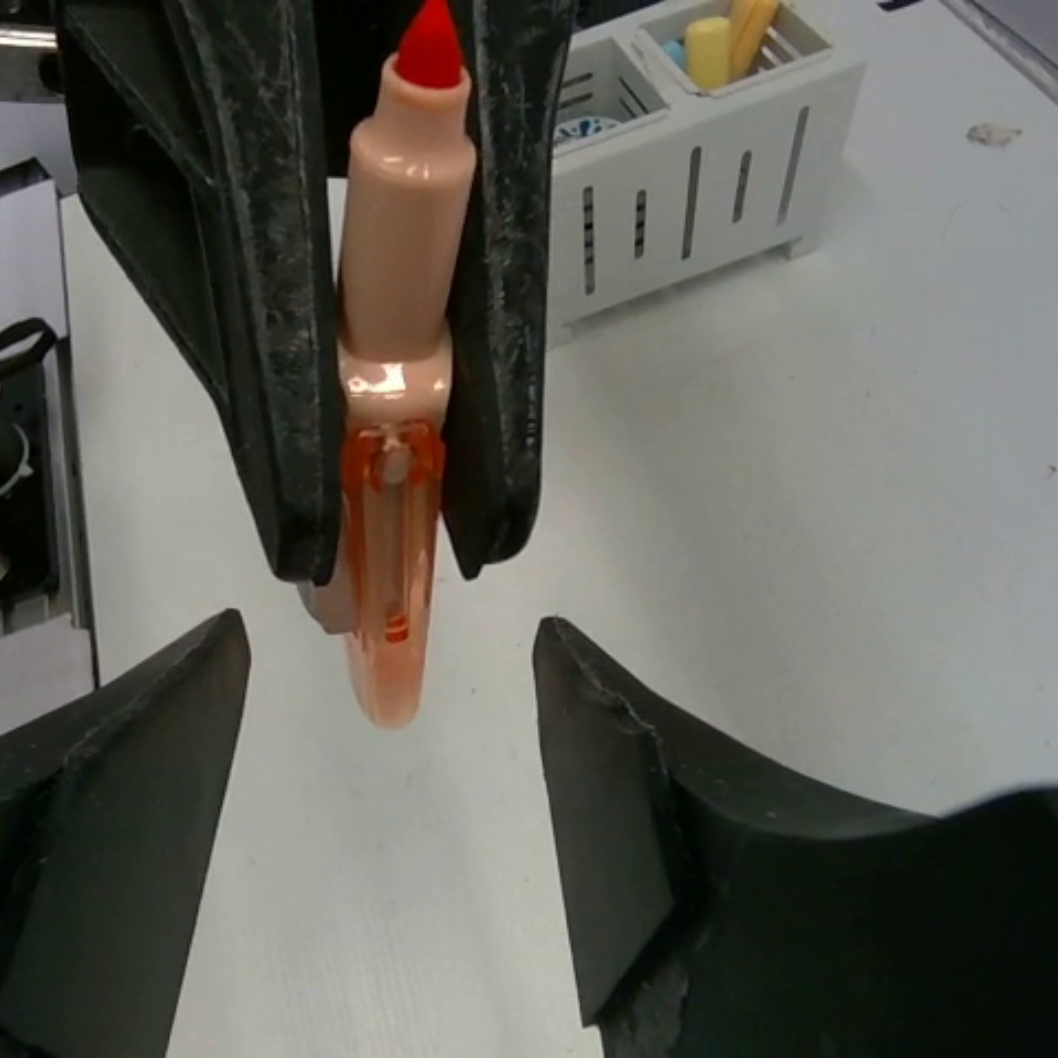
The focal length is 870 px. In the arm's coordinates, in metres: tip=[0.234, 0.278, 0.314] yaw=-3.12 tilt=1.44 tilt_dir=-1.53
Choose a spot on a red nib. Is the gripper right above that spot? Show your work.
Red nib: pixel (428, 60)
Going straight down, the gripper lands at: (389, 637)
Gap right in the picture ≈ 0.021 m
Gap up in the picture ≈ 0.008 m
Picture right, in the arm's axes = (cos(yaw), sin(yaw)) = (cos(-3.12), sin(-3.12)) = (-1.000, -0.022)
Picture up, in the arm's axes = (-sin(yaw), cos(yaw)) = (0.022, -1.000)
Move = gap right * picture right + gap up * picture up = 0.021 * (-1.000, -0.022) + 0.008 * (0.022, -1.000) = (-0.021, -0.008) m
Target = tip + move = (0.234, 0.278) + (-0.021, -0.008) = (0.213, 0.270) m
Length of the move = sqrt((-0.021)^2 + (-0.008)^2) = 0.022 m
Lined up (within 0.02 m)? 0.022 >= 0.02, so no
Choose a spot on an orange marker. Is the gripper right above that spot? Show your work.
Orange marker: pixel (413, 153)
Going straight down, the gripper lands at: (389, 637)
Gap right in the picture ≈ 0.019 m
Gap up in the picture ≈ 0.004 m
Picture right, in the arm's axes = (cos(yaw), sin(yaw)) = (cos(-3.12), sin(-3.12)) = (-1.000, -0.022)
Picture up, in the arm's axes = (-sin(yaw), cos(yaw)) = (0.022, -1.000)
Move = gap right * picture right + gap up * picture up = 0.019 * (-1.000, -0.022) + 0.004 * (0.022, -1.000) = (-0.019, -0.004) m
Target = tip + move = (0.234, 0.278) + (-0.019, -0.004) = (0.215, 0.274) m
Length of the move = sqrt((-0.019)^2 + (-0.004)^2) = 0.019 m
Lined up (within 0.02 m)? 0.019 < 0.02, so yes
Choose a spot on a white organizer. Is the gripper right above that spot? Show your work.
White organizer: pixel (706, 177)
Going straight down, the gripper lands at: (389, 637)
Gap right in the picture ≈ 0.132 m
Gap up in the picture ≈ 0.356 m
Picture right, in the arm's axes = (cos(yaw), sin(yaw)) = (cos(-3.12), sin(-3.12)) = (-1.000, -0.022)
Picture up, in the arm's axes = (-sin(yaw), cos(yaw)) = (0.022, -1.000)
Move = gap right * picture right + gap up * picture up = 0.132 * (-1.000, -0.022) + 0.356 * (0.022, -1.000) = (-0.124, -0.359) m
Target = tip + move = (0.234, 0.278) + (-0.124, -0.359) = (0.110, -0.081) m
Length of the move = sqrt((-0.124)^2 + (-0.359)^2) = 0.380 m
Lined up (within 0.02 m)? 0.380 >= 0.02, so no
